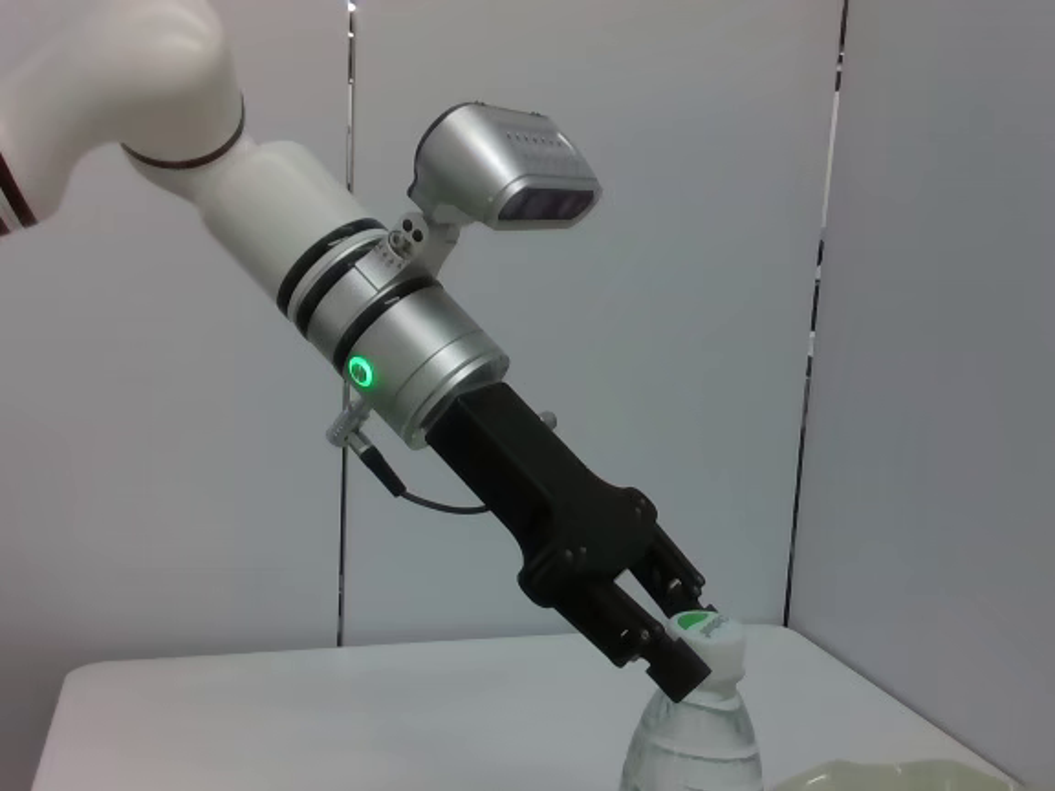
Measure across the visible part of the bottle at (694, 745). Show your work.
Actual size ≈ 5.4 cm
Edges: (630, 742), (758, 748)
Apparent size = sqrt((758 - 630)^2 + (748 - 742)^2) = 128 px
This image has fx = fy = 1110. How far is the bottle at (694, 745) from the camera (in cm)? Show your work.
Distance = focal length * actual size / apparent size = 1110 * 5.4 / 128 = 46.8 cm
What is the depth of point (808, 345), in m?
0.983
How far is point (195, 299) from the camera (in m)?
0.826
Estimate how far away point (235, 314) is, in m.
0.836
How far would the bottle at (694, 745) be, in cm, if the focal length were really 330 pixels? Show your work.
Distance = focal length * actual size / apparent size = 330 * 5.4 / 128 = 13.9 cm
